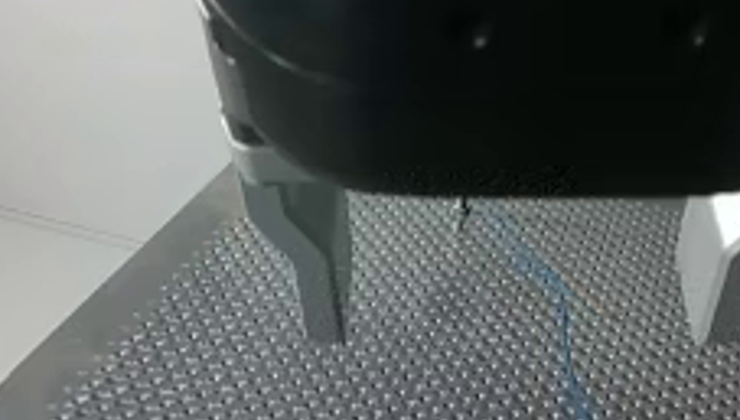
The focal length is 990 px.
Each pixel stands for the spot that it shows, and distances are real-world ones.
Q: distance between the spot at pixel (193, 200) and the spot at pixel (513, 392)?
About 394 millimeters
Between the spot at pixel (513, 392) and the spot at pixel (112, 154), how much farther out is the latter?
About 1189 millimeters
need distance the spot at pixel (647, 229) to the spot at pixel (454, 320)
About 268 millimeters
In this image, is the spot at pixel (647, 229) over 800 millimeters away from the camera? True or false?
True
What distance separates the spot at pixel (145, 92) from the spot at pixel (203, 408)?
About 1200 millimeters
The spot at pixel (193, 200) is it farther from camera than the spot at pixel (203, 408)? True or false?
True
